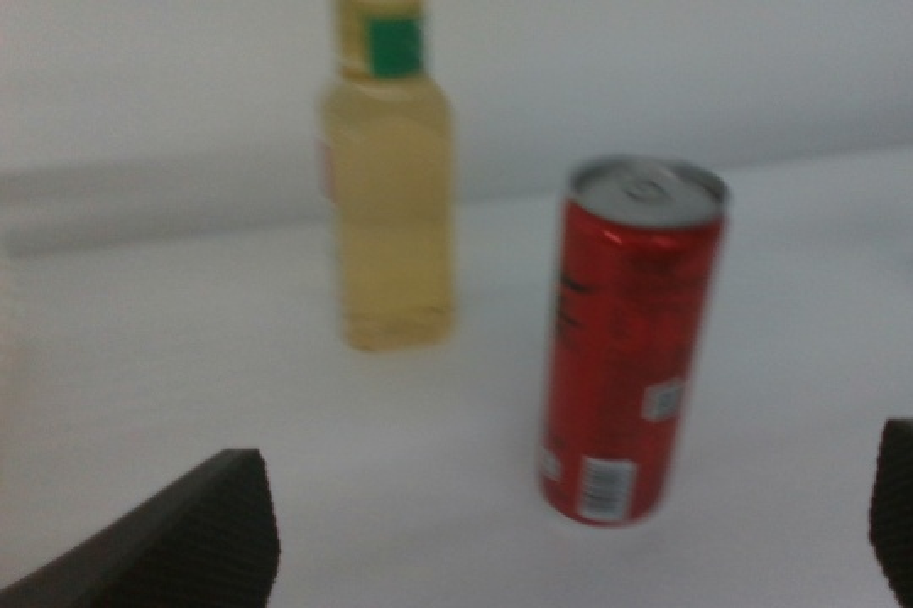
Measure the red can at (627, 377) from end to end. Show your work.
True span ≈ 14.9 cm
Opposite edges: (613, 524), (650, 160)
Span in the image = sqrt((650 - 613)^2 + (524 - 160)^2) = 366 px
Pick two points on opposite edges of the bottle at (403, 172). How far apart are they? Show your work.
True span ≈ 5.9 cm
Opposite edges: (326, 177), (453, 169)
Span in the image = sqrt((453 - 326)^2 + (177 - 169)^2) = 127 px
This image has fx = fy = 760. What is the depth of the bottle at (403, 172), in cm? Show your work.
Distance = focal length * true span / span in the image = 760 * 5.9 / 127 = 35.3 cm
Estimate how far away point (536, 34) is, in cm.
56.5
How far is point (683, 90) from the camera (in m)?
0.635
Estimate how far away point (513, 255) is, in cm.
50.2
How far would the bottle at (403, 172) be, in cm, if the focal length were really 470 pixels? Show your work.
Distance = focal length * true span / span in the image = 470 * 5.9 / 127 = 21.8 cm
